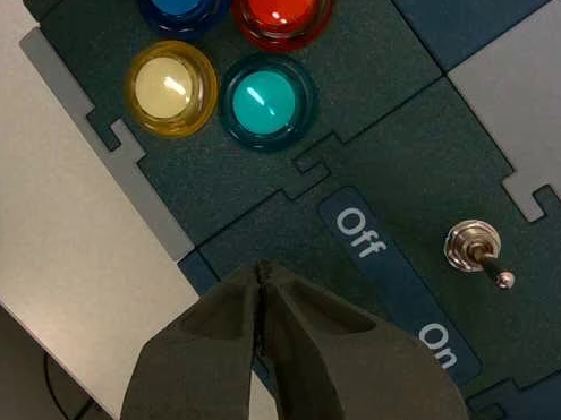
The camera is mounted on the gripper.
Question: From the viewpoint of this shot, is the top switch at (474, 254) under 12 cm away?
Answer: No

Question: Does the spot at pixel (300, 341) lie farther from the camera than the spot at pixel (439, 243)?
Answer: No

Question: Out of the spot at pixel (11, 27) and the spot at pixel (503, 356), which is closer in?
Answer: Closer: the spot at pixel (503, 356)

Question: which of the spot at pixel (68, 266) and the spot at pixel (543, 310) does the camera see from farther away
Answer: It would be the spot at pixel (68, 266).

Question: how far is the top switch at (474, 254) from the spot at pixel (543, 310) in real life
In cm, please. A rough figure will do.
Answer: roughly 3 cm

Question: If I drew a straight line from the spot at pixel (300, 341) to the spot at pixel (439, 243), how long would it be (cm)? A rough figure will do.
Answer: Somewhere around 8 cm.

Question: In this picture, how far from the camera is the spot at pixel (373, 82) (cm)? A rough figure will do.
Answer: 15 cm or so.

